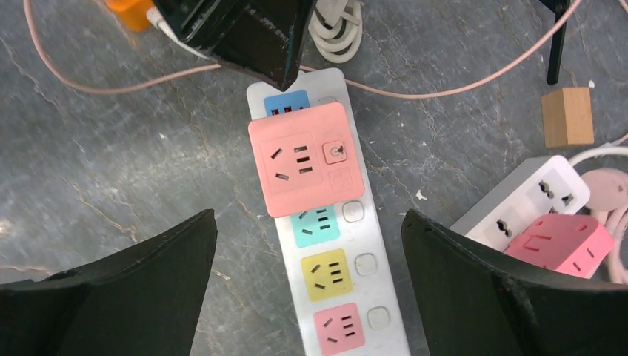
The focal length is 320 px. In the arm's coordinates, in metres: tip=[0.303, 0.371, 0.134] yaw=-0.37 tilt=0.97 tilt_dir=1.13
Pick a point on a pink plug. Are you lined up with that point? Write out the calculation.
Pink plug: pixel (566, 244)
Spot straight below the gripper: (302, 213)
Offset right in the image ≈ 0.175 m
Offset up in the image ≈ -0.021 m
Image right, in the arm's axes = (cos(yaw), sin(yaw)) = (cos(-0.37), sin(-0.37)) = (0.932, -0.362)
Image up, in the arm's axes = (-sin(yaw), cos(yaw)) = (0.362, 0.932)
Move = offset right × image right + offset up × image up = 0.175 × (0.932, -0.362) + (-0.021) × (0.362, 0.932) = (0.155, -0.083) m
Goal = tip + move = (0.303, 0.371) + (0.155, -0.083) = (0.458, 0.288) m
Length of the move = √(0.155² + (-0.083)²) = 0.176 m
Lined up (within 0.02 m)? 0.176 ≥ 0.02, so no
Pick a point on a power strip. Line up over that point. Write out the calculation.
Power strip: pixel (543, 188)
Spot straight below the gripper: (302, 213)
Offset right in the image ≈ 0.209 m
Offset up in the image ≈ 0.019 m
Image right, in the arm's axes = (cos(yaw), sin(yaw)) = (cos(-0.37), sin(-0.37)) = (0.932, -0.362)
Image up, in the arm's axes = (-sin(yaw), cos(yaw)) = (0.362, 0.932)
Move = offset right × image right + offset up × image up = 0.209 × (0.932, -0.362) + 0.019 × (0.362, 0.932) = (0.202, -0.058) m
Goal = tip + move = (0.303, 0.371) + (0.202, -0.058) = (0.505, 0.313) m
Length of the move = √(0.202² + (-0.058)²) = 0.210 m
Lined up already (within 0.02 m)? 0.210 ≥ 0.02, so no
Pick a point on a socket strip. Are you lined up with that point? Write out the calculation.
Socket strip: pixel (367, 297)
Spot straight below the gripper: (302, 213)
Offset right in the image ≈ 0.054 m
Offset up in the image ≈ -0.066 m
Image right, in the arm's axes = (cos(yaw), sin(yaw)) = (cos(-0.37), sin(-0.37)) = (0.932, -0.362)
Image up, in the arm's axes = (-sin(yaw), cos(yaw)) = (0.362, 0.932)
Move = offset right × image right + offset up × image up = 0.054 × (0.932, -0.362) + (-0.066) × (0.362, 0.932) = (0.026, -0.081) m
Goal = tip + move = (0.303, 0.371) + (0.026, -0.081) = (0.329, 0.290) m
Length of the move = √(0.026² + (-0.081)²) = 0.085 m
Lined up (within 0.02 m)? 0.085 ≥ 0.02, so no
